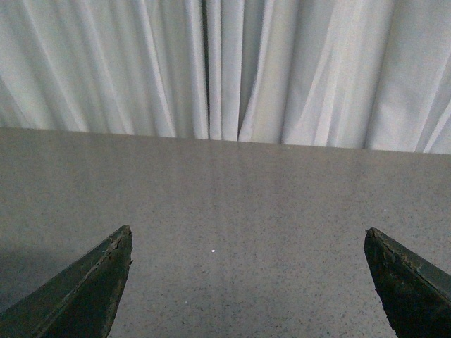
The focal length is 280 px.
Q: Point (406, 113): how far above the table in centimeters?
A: 9.5 centimeters
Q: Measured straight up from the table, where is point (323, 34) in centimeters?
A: 23.8 centimeters
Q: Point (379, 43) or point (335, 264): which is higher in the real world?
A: Point (379, 43)
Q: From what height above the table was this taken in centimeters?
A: 30.2 centimeters
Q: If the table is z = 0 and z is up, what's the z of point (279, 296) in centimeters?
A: 0.0 centimeters
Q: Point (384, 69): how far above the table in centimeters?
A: 17.3 centimeters
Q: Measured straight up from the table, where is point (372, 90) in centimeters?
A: 12.9 centimeters
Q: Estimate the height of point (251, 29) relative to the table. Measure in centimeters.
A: 24.5 centimeters
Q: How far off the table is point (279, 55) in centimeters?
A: 19.6 centimeters
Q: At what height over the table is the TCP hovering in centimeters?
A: 22.9 centimeters
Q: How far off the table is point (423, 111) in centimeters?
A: 10.3 centimeters
